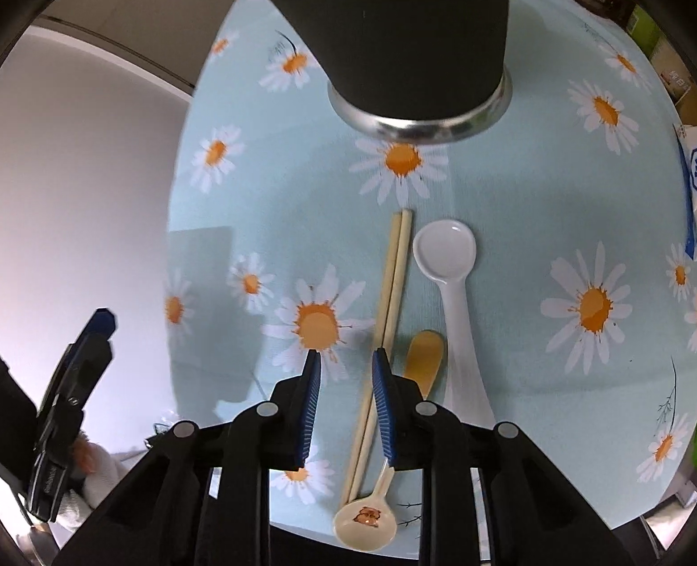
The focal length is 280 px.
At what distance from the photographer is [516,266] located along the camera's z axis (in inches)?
4.58

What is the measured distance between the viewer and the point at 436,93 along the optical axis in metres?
0.101

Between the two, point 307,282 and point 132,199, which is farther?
point 132,199

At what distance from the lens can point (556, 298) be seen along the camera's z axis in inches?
4.26

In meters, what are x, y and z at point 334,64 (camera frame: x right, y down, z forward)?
(-0.006, -0.102, 0.098)

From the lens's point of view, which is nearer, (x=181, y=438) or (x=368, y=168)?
(x=181, y=438)

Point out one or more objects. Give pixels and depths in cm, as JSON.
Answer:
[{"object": "white spoon", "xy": [449, 272], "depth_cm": 12.2}, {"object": "chopsticks", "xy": [393, 298], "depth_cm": 13.5}]

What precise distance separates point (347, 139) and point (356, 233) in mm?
59

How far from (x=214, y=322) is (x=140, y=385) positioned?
129.6 cm

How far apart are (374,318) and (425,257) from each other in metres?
0.040

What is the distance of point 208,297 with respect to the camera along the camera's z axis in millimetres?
181

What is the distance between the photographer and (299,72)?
0.533 ft

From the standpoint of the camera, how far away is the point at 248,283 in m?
0.168

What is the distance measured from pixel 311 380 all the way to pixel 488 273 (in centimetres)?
9.5

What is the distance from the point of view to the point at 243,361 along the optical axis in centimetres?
16.8

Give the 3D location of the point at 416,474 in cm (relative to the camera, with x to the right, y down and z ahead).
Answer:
(4.0, 11.1, 12.8)

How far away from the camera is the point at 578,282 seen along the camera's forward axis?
10.4cm

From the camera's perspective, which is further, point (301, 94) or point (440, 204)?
point (301, 94)
